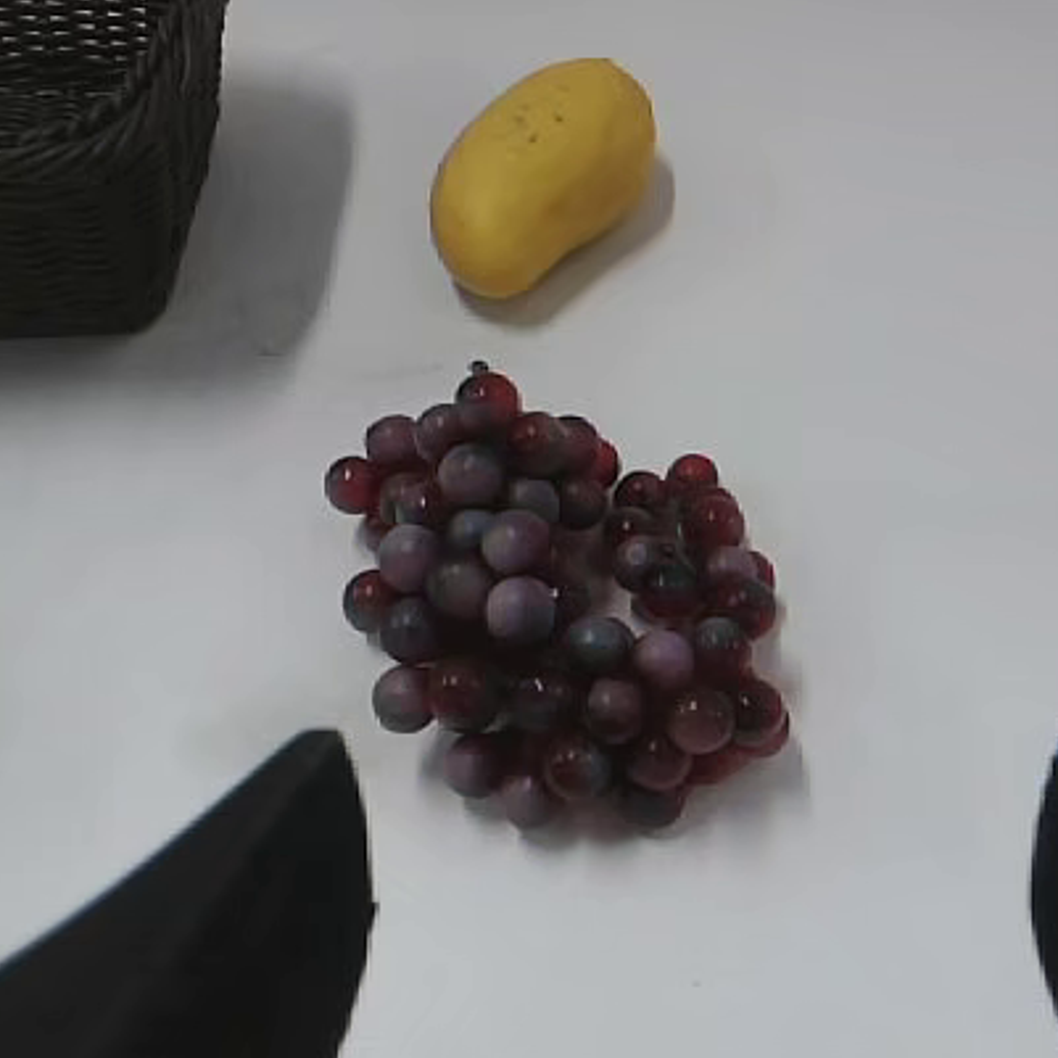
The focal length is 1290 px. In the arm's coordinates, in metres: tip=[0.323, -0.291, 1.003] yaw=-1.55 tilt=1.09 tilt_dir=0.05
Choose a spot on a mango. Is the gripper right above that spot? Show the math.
Mango: at (544, 175)
Where the gripper would land: below the picture
Gap right in the picture ≈ -0.059 m
Gap up in the picture ≈ 0.330 m
Picture right, in the arm's axes = (cos(yaw), sin(yaw)) = (cos(-1.55), sin(-1.55)) = (0.021, -1.000)
Picture up, in the arm's axes = (-sin(yaw), cos(yaw)) = (1.000, 0.021)
Move = gap right · picture right + gap up · picture up = -0.059 · (0.021, -1.000) + 0.330 · (1.000, 0.021) = (0.329, 0.066) m
New position = tip + move = (0.323, -0.291) + (0.329, 0.066) = (0.652, -0.225) m
Length of the move = √(0.329² + 0.066²) = 0.336 m
Lined up (within 0.02 m)? 0.336 ≥ 0.02, so no
